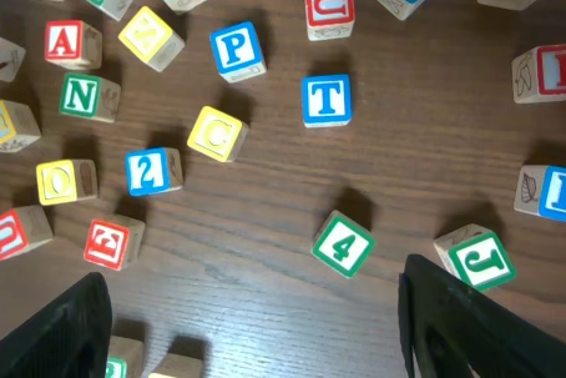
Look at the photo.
Q: If this image were a map with north pointing down, which of the wooden cube near (5, 124) or the yellow block near (146, 33) would lie further north?
A: The wooden cube.
Q: If this image had been mistakenly mirrored left-to-right, on which side of the wooden cube near (5, 124) would the yellow block near (146, 33) appear, left or right?
A: Left.
Q: If the gripper sweeps from the far left of the camera view to the far right, does it pass the wooden cube near (5, 124) after or before passing its current position?
A: Before.
Q: Reading the image line by line, starting at the top like a page of text, which of the yellow block near (146, 33) or the wooden cube near (5, 124) comes earlier?
A: The yellow block.
